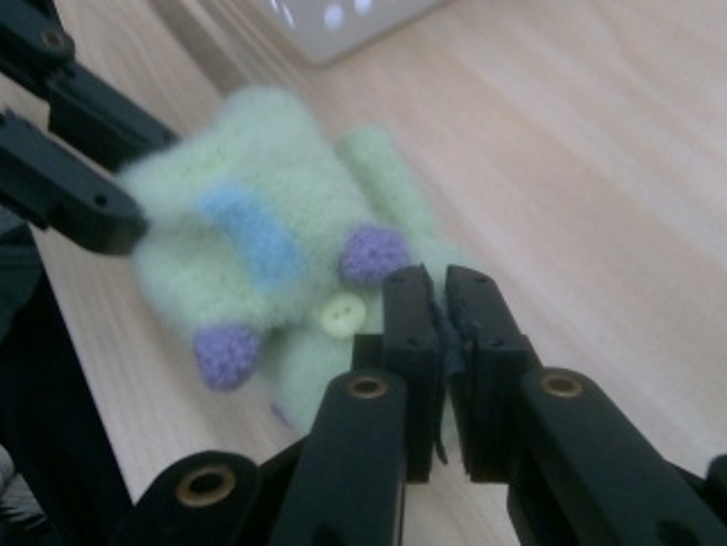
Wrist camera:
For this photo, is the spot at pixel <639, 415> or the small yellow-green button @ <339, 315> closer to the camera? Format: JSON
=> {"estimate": "small yellow-green button @ <339, 315>"}
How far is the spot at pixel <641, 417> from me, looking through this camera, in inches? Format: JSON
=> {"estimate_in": 5.3}
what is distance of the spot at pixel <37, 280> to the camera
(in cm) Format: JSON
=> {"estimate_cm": 28.2}
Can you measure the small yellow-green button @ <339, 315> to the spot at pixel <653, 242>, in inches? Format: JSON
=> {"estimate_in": 4.7}
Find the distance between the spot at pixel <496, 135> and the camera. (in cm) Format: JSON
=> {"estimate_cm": 19.3}
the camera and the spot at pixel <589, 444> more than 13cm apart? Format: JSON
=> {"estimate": false}
